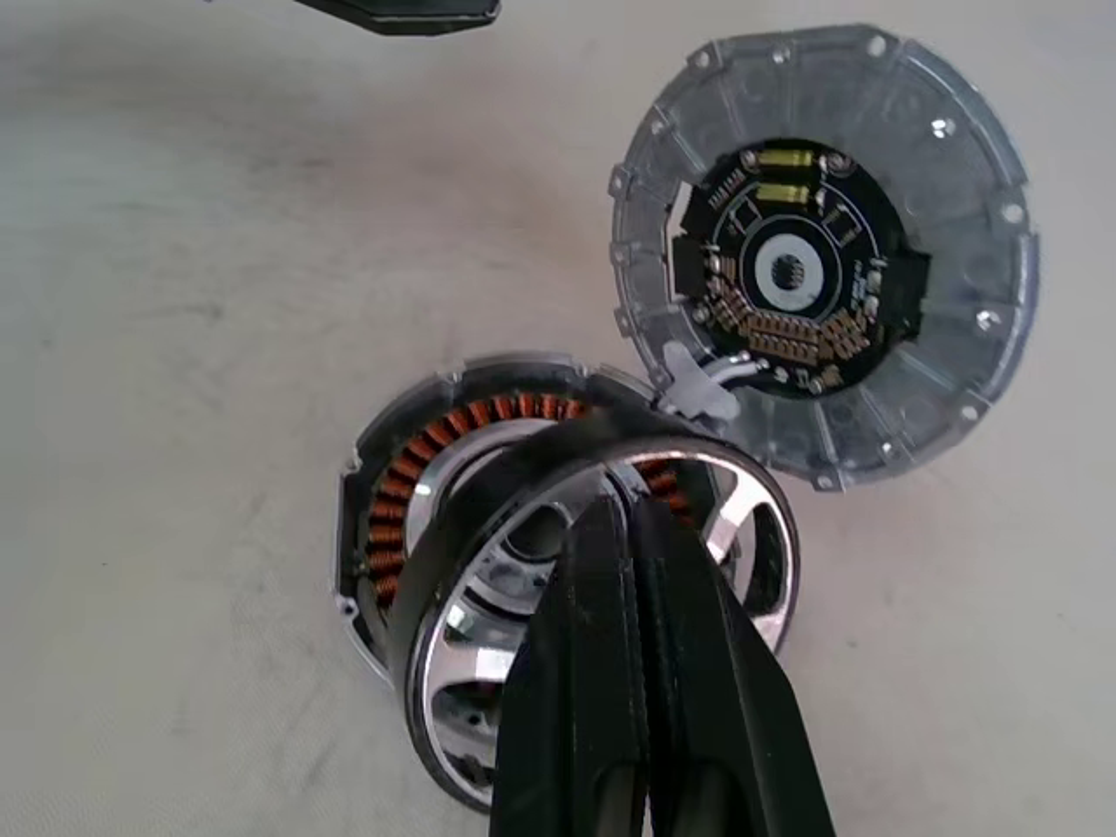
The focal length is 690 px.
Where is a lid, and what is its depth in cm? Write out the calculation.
Pixel: (827, 244)
Endpoints: (618, 279), (1037, 239)
Size in pixels = √((1037 − 618)² + (279 − 239)²) = 421 px
Real size ≈ 8.7 cm
Distance from the camera = focal length × real size / size in pixels = 690 × 8.7 / 421 = 14.3 cm
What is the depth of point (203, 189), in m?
0.247
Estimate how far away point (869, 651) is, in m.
0.171
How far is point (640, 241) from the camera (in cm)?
16.0
